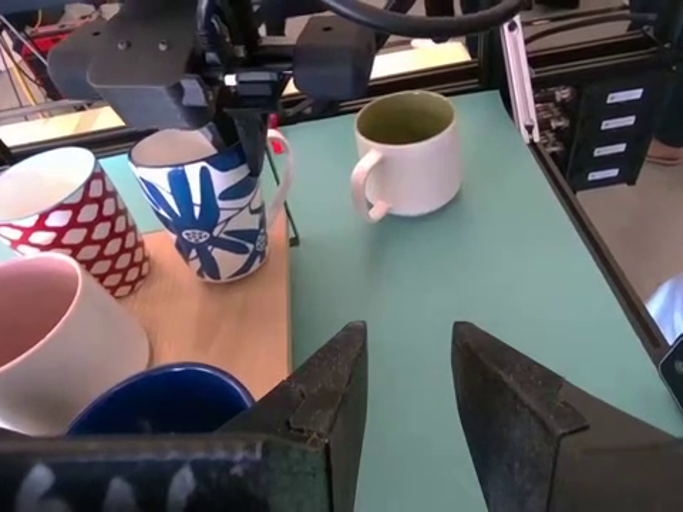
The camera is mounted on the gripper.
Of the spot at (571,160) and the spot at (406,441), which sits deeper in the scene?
the spot at (571,160)
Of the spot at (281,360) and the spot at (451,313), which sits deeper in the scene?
the spot at (451,313)
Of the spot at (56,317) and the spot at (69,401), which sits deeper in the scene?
the spot at (56,317)
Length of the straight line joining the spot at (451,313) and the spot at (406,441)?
11.1 cm
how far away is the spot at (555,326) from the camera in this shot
34.6 cm
